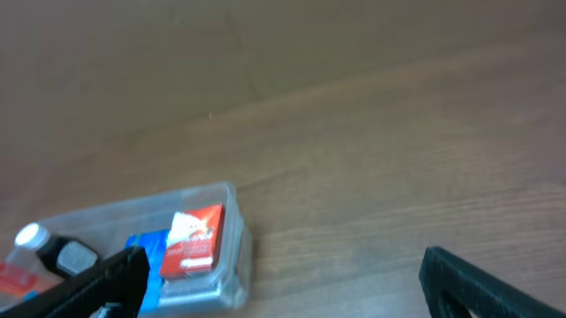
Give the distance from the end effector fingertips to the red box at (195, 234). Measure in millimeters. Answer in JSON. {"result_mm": 282}
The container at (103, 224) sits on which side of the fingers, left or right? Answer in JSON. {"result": "left"}
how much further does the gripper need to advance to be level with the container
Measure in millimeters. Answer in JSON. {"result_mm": 271}
